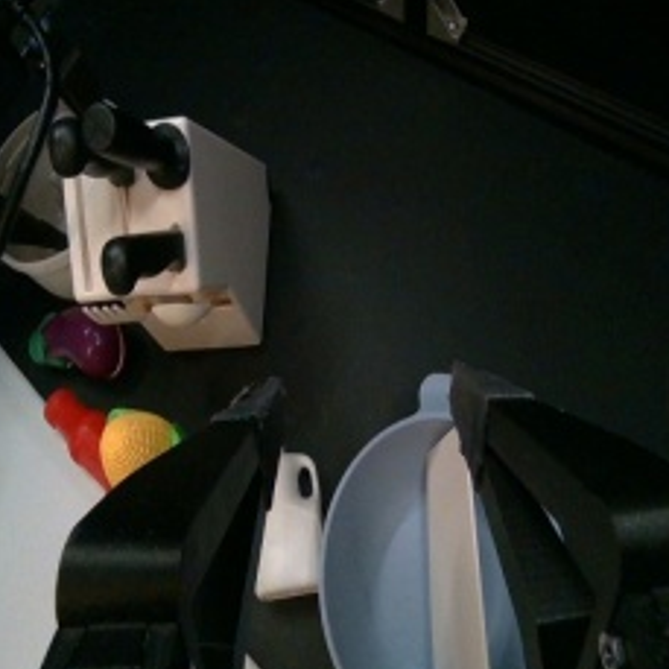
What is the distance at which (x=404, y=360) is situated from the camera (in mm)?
366

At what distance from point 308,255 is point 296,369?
8.4 cm

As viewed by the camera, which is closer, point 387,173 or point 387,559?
point 387,559

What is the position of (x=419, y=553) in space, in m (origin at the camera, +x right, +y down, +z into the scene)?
(0.057, 0.110, 0.305)

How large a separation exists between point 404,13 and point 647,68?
23.0cm

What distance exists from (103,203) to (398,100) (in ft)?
0.924

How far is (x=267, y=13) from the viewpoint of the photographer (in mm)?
521

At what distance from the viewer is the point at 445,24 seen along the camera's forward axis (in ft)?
1.515

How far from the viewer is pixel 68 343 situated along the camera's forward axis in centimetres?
39.0

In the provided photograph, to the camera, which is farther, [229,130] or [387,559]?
[229,130]

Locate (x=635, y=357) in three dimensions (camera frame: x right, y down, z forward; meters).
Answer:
(0.223, 0.013, 0.331)

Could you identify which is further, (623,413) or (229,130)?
(229,130)

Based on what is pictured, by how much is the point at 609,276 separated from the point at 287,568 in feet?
0.966

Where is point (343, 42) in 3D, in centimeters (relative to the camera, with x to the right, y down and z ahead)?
(0.9, -23.3, 48.7)

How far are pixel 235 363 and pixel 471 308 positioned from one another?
201 millimetres

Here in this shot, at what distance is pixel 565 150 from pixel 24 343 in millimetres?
528

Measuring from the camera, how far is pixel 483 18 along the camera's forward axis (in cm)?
45.0

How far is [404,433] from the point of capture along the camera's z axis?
0.289 m

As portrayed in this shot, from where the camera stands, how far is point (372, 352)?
375mm

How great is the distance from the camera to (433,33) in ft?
1.543

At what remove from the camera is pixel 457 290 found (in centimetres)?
37.7
